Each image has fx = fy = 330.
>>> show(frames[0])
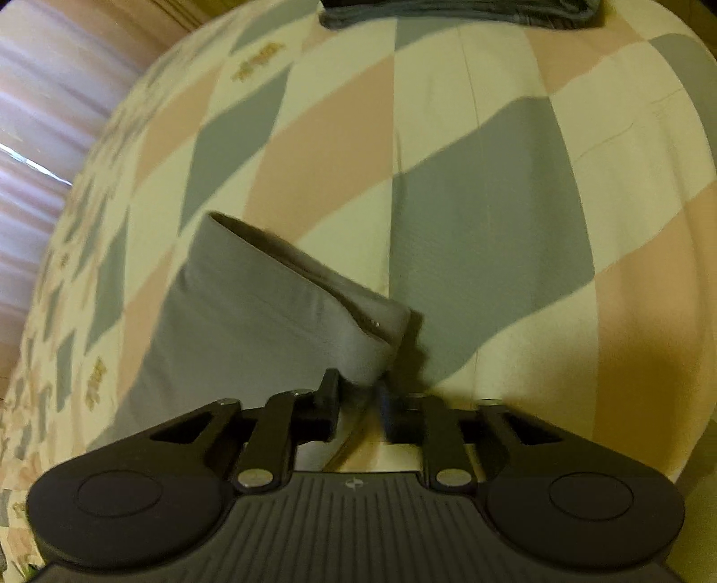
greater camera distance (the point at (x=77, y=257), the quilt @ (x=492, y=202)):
the point at (x=77, y=257)
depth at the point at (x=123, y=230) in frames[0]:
373mm
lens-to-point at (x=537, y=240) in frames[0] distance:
153mm
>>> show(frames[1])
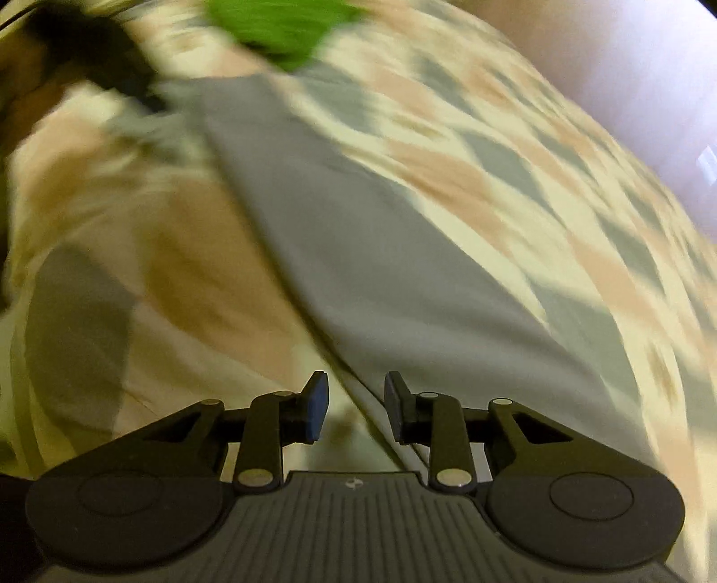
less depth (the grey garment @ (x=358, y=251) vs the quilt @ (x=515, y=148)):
the grey garment
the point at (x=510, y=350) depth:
240mm
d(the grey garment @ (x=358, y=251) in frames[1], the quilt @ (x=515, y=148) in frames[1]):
437mm
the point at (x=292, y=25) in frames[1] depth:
411mm
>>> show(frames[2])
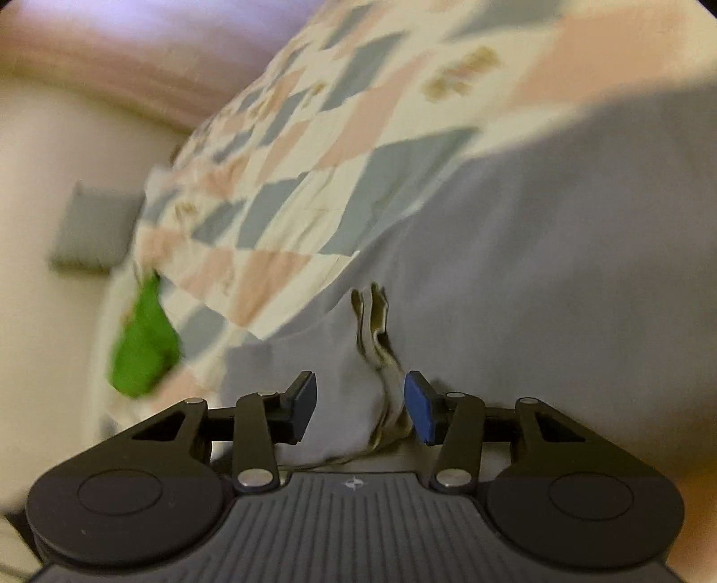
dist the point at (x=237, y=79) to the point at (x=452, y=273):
1931mm
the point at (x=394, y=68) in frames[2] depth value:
343mm
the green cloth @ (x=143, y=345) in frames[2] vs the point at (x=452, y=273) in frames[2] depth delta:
487mm
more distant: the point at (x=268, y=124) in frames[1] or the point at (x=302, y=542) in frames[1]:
the point at (x=268, y=124) in frames[1]
